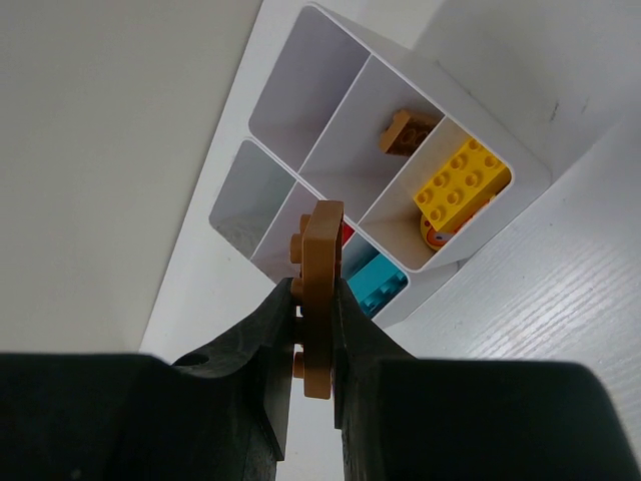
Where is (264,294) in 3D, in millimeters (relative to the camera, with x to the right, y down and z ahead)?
(-86, 75, 525)

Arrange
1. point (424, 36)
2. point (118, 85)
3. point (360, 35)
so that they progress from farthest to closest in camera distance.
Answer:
1. point (118, 85)
2. point (424, 36)
3. point (360, 35)

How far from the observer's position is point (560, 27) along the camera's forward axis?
251 mm

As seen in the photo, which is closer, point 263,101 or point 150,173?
point 263,101

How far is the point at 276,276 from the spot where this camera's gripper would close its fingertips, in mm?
189

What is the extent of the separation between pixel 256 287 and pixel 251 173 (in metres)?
0.25

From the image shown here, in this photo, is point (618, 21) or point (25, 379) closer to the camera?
point (25, 379)

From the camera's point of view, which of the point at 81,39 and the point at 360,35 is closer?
the point at 360,35

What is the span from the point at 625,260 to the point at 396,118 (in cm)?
16.8

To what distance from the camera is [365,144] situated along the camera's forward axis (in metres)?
0.29

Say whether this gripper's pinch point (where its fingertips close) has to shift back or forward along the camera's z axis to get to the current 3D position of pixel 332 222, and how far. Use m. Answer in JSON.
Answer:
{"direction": "back", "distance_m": 0.021}

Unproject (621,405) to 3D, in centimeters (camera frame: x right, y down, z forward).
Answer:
(18.3, 10.5, 24.4)

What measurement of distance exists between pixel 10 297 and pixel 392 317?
1.998ft

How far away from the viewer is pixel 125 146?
0.52 m

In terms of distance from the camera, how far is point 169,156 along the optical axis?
572mm

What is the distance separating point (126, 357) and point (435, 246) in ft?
0.89

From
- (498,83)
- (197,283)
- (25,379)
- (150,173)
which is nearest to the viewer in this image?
(25,379)

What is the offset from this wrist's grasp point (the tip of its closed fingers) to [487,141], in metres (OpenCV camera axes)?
(0.093, -0.072, 0.066)

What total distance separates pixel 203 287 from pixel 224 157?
0.731 ft

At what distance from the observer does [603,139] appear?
9.42 inches

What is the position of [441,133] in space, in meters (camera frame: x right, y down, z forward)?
(0.065, -0.060, 0.228)

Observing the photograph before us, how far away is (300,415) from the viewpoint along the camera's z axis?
0.49 meters

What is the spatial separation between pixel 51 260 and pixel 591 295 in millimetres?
681

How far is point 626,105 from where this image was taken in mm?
230

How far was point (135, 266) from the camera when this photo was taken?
710mm

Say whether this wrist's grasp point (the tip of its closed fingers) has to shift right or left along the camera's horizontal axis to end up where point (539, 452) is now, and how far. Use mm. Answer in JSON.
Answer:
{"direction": "right", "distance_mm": 22}

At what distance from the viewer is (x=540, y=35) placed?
26.0 cm
